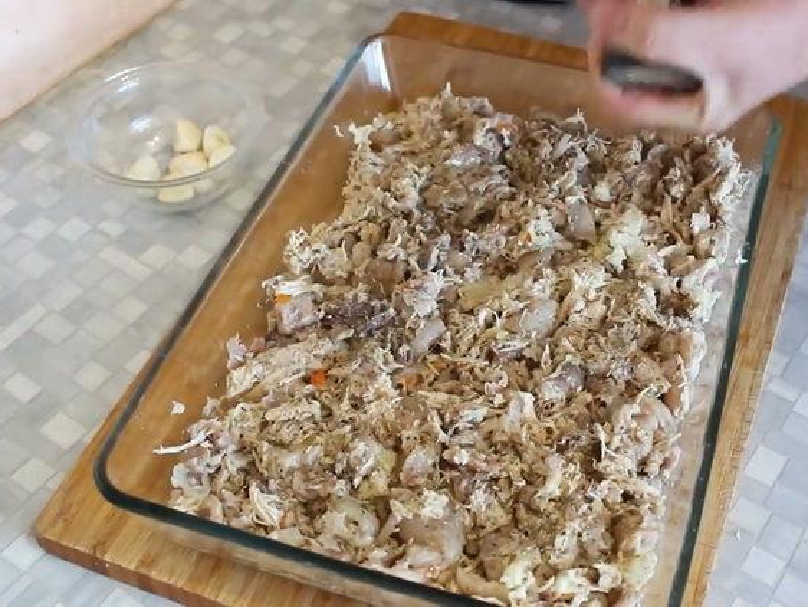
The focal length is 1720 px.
Query: How long is the glass dish rim @ (x=138, y=72) in reality?
Result: 109 mm
Query: Tell me how far it is between the glass dish rim @ (x=138, y=72) and the glass baking dish @ (x=319, y=202).
Result: 150 mm
